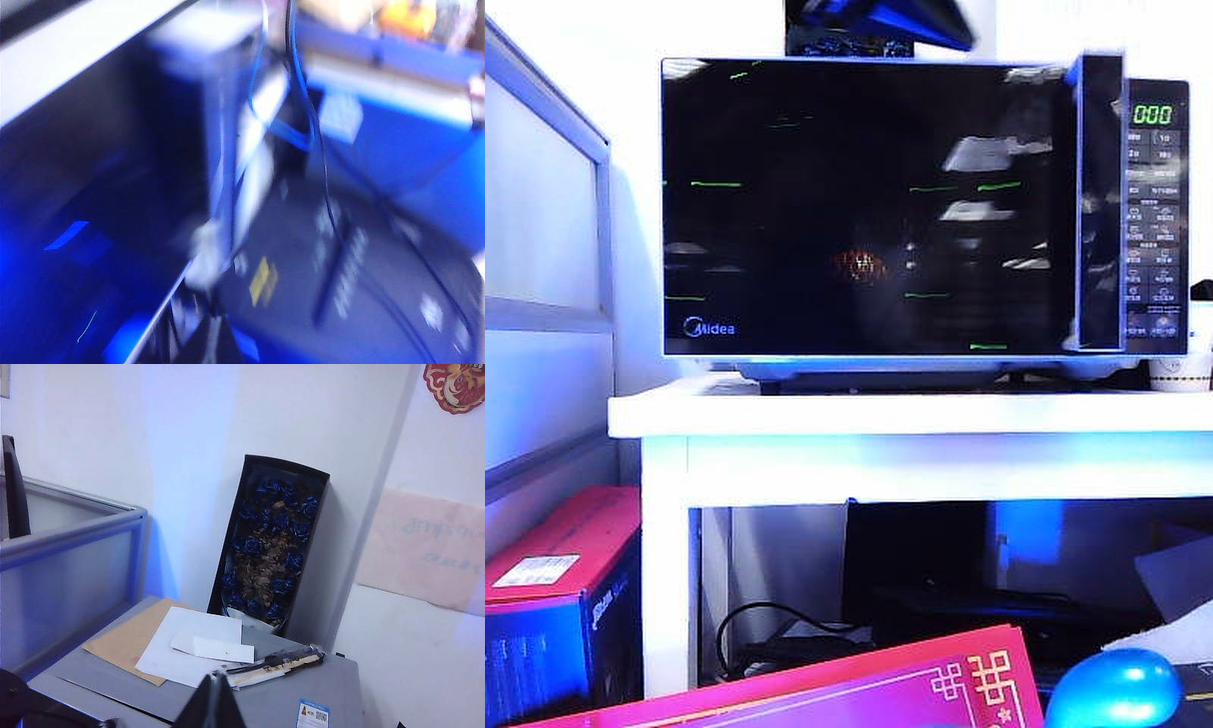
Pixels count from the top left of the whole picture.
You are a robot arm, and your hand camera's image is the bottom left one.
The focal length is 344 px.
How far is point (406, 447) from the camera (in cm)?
67.9
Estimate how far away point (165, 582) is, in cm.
107.6
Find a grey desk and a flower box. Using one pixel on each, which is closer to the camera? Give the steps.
Grey desk: at (333, 689), depth ≈ 56.6 cm
Flower box: at (272, 542), depth ≈ 86.8 cm
Comparison: 56.6 < 86.8
Closer: grey desk
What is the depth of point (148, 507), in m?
1.030
